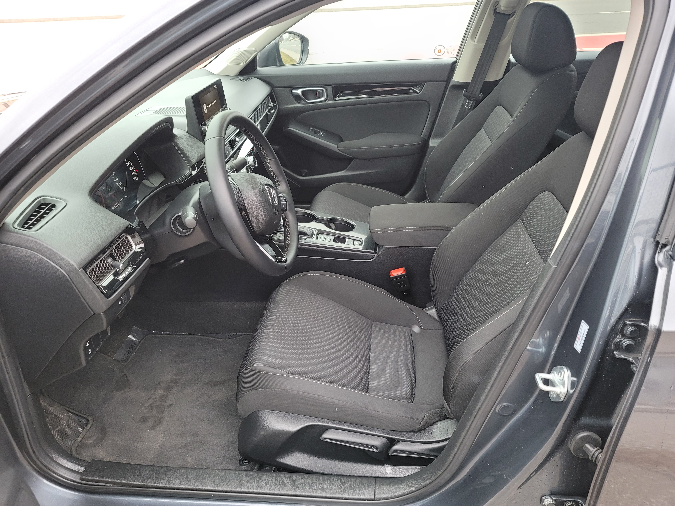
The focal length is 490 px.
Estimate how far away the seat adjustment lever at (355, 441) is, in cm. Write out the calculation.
Endpoints: (322, 434), (389, 446)
Actual size ≈ 13.6 cm
Size in the image = √((389 - 322)² + (446 - 434)²) = 68 px
Distance from the camera = focal length × actual size / size in the image = 490 × 13.6 / 68 = 98.0 cm
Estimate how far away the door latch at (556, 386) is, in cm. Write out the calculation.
Endpoints: (537, 372), (564, 400)
Actual size ≈ 5.7 cm
Size in the image = √((564 - 537)² + (400 - 372)²) = 39 px
Distance from the camera = focal length × actual size / size in the image = 490 × 5.7 / 39 = 71.6 cm
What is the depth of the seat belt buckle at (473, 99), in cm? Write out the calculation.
Endpoints: (468, 89), (468, 109)
Actual size ≈ 7.9 cm
Size in the image = 109 - 89 = 20 px
Distance from the camera = focal length × actual size / size in the image = 490 × 7.9 / 20 = 193.6 cm
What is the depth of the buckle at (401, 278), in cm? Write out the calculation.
Endpoints: (396, 268), (404, 292)
Actual size ≈ 7.3 cm
Size in the image = √((404 - 396)² + (292 - 268)²) = 25 px
Distance from the camera = focal length × actual size / size in the image = 490 × 7.3 / 25 = 143.1 cm
